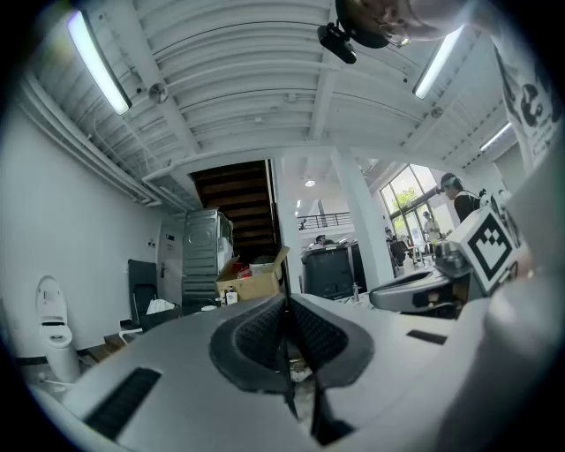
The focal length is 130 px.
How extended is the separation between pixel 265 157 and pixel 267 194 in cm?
69.8

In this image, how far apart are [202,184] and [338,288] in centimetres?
260.5

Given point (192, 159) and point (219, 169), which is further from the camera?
point (219, 169)

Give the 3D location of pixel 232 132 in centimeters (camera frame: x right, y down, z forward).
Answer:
(-68.2, -125.9, 152.1)

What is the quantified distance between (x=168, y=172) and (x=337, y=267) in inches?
104.72

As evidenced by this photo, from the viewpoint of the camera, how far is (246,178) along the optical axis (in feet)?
7.184

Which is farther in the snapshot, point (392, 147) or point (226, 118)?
point (392, 147)

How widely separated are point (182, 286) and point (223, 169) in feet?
5.887

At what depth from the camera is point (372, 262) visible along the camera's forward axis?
3.810 feet

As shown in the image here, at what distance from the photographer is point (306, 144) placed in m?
1.607

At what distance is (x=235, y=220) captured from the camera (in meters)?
2.669

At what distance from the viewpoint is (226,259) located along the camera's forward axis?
1534 millimetres

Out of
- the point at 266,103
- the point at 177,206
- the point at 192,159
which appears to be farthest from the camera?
the point at 177,206

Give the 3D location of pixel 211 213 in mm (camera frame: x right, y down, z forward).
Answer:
(-909, -161, 1565)

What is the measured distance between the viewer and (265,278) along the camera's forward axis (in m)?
1.074

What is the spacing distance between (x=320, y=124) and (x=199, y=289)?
7.947ft

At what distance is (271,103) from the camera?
1229 millimetres

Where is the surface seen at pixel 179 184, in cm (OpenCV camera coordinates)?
(-178.2, -72.2, 190.1)

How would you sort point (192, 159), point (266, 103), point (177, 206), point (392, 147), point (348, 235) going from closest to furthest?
point (266, 103) → point (192, 159) → point (392, 147) → point (177, 206) → point (348, 235)

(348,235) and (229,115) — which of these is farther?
(348,235)

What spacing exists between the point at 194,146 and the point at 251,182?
3.383ft

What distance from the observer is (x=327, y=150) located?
1700 millimetres

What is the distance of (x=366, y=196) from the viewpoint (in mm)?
1353
